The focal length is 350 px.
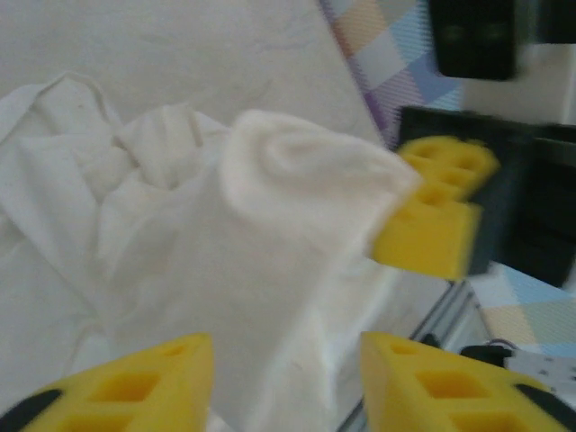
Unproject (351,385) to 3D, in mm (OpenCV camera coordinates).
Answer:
(88, 216, 451)

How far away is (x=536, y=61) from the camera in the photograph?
0.14 m

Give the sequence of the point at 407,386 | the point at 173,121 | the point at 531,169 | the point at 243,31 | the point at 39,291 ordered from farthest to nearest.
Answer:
the point at 243,31 > the point at 173,121 > the point at 39,291 > the point at 531,169 > the point at 407,386

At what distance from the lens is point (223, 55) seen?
0.49 metres

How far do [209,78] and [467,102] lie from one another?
35.9 centimetres

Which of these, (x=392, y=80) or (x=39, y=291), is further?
(x=392, y=80)

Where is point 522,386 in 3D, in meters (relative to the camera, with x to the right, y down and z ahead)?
(0.043, 0.031, 0.063)

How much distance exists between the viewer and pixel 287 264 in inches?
5.05

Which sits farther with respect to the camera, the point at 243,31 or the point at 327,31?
the point at 327,31

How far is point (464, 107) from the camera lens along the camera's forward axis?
18.0 cm

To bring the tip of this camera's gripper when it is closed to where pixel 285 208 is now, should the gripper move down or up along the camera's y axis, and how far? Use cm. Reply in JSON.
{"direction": "up", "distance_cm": 3.8}

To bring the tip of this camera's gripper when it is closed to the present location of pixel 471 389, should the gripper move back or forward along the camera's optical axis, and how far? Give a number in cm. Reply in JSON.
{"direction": "back", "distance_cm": 2.5}

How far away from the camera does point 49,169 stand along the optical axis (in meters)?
0.28

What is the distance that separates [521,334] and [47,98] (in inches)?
34.19

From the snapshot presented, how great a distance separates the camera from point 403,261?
13.5cm

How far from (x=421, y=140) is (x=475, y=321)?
0.69 metres

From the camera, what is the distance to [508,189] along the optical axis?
0.14 metres

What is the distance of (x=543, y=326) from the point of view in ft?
2.22

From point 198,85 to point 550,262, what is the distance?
0.41 meters

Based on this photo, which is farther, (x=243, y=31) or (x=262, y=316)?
(x=243, y=31)

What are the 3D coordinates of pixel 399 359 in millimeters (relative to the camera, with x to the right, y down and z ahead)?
(24, 30, 73)

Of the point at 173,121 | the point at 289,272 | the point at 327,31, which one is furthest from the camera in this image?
the point at 327,31

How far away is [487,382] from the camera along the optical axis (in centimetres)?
6.4

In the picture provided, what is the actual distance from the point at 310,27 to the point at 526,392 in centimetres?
70.6

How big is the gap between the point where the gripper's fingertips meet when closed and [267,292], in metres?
0.04

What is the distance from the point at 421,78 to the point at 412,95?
3.5 cm

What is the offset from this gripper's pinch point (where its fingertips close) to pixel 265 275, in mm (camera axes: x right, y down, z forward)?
(-7, -13, 40)
